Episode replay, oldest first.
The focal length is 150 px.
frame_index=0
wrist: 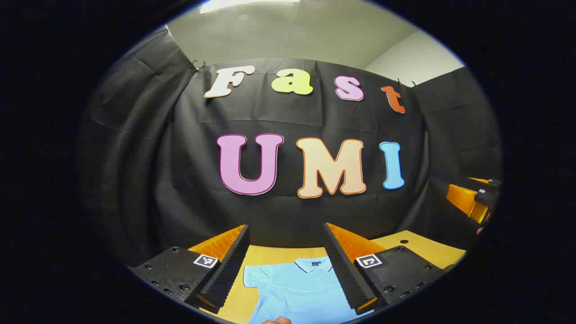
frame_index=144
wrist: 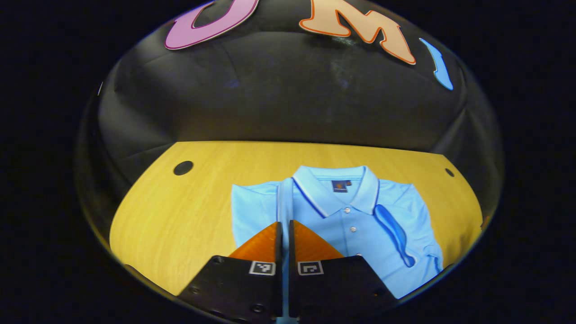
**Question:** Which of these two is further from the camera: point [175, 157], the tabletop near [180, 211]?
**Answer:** Point [175, 157].

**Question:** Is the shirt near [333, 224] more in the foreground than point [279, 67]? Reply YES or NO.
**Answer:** YES.

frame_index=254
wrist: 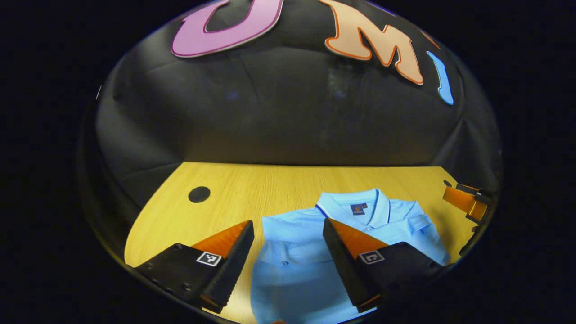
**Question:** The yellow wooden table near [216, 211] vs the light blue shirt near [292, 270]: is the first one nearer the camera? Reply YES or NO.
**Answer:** NO.

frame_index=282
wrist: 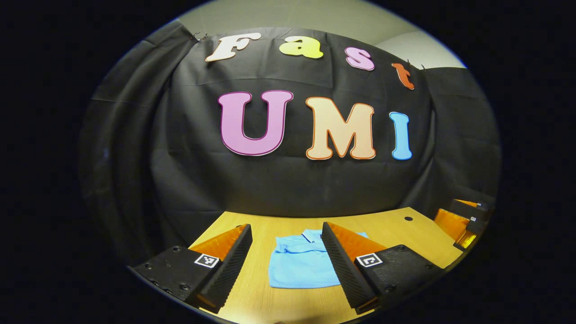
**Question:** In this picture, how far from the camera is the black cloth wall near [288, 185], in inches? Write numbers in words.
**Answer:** Twenty-three inches.

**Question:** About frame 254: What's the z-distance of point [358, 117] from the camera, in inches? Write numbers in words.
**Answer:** Eleven inches.

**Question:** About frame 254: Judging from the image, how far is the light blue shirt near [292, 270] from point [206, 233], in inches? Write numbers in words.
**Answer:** Six inches.

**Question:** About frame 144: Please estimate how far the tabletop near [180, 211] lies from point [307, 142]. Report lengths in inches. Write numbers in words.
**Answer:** Thirteen inches.

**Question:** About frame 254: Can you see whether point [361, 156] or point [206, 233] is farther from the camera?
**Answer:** Point [361, 156].

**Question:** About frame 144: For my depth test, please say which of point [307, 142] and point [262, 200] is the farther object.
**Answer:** Point [307, 142].

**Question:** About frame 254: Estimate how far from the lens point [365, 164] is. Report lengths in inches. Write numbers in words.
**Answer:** Fifteen inches.

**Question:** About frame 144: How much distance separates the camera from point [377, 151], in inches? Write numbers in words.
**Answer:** Thirteen inches.

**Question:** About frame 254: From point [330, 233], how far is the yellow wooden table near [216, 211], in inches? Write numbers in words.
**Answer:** Eight inches.

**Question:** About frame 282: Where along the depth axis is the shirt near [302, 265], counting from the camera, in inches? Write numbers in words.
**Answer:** Twelve inches.

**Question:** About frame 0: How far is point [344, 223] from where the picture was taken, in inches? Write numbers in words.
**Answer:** Twenty-three inches.

